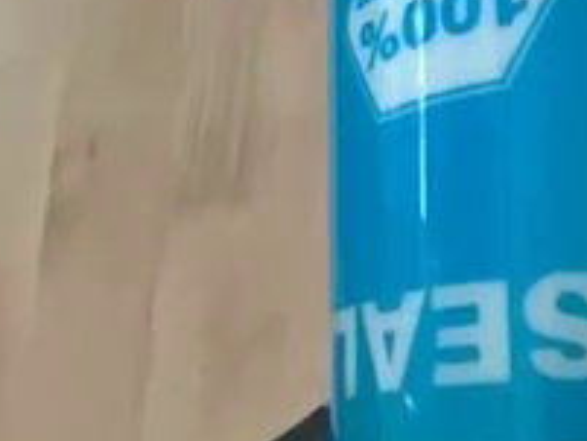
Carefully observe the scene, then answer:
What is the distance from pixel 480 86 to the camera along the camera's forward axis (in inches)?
2.89

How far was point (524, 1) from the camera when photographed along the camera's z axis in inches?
2.84

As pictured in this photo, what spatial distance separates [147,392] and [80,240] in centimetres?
5.8

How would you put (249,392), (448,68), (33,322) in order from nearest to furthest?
(448,68), (249,392), (33,322)

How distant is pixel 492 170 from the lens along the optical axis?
0.07m

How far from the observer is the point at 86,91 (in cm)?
33.9

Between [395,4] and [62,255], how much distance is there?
10.32 inches

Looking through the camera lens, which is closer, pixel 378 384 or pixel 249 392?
pixel 378 384

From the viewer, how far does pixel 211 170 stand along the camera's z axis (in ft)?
1.00

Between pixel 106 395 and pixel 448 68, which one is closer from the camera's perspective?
pixel 448 68

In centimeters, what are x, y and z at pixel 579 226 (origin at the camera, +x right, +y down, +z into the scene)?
(2.1, 0.0, 6.7)

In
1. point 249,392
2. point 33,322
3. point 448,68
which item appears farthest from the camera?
point 33,322

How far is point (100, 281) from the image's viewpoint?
0.32 metres

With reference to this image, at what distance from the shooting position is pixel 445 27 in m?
0.08

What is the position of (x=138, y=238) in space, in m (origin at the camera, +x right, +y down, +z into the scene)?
(-0.047, 0.006, 0.314)

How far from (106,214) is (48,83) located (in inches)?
2.25

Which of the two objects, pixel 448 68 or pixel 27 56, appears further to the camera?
pixel 27 56

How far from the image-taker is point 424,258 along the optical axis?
0.07 metres

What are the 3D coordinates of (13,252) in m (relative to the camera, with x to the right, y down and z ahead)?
(-0.091, 0.011, 0.340)

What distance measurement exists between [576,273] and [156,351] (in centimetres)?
24.5

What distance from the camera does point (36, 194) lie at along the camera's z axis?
340mm
